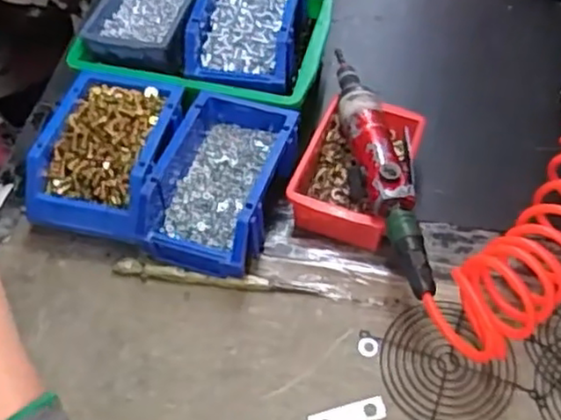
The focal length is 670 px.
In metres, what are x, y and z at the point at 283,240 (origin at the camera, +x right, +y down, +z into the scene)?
(0.003, 0.028, 0.634)

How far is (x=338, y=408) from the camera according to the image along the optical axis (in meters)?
0.542

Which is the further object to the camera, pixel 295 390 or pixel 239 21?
pixel 239 21

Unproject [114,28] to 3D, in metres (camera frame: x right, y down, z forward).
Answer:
(-0.174, -0.192, 0.713)

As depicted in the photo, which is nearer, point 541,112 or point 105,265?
point 105,265

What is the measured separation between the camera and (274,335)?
0.581m

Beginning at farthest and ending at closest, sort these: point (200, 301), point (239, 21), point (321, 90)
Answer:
point (321, 90) > point (239, 21) > point (200, 301)

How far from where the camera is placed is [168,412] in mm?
544

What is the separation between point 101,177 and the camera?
616mm

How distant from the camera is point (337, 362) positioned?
22.29 inches

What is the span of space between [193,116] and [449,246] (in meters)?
0.272

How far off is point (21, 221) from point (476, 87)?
0.501 metres

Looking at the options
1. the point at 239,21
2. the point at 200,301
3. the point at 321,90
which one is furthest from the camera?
the point at 321,90

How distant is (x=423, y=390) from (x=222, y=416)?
16.3 centimetres

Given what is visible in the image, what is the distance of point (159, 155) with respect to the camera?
1.983 ft

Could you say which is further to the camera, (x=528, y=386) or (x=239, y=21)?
(x=239, y=21)

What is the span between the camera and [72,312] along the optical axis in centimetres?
59.6

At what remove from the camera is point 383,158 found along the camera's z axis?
1.895ft

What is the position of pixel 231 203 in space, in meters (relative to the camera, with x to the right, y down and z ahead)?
(-0.044, -0.006, 0.616)

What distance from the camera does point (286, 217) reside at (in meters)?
0.649

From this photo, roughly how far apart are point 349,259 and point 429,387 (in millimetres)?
136

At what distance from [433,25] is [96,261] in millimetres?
478

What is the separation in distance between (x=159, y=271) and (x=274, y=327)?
0.377 ft
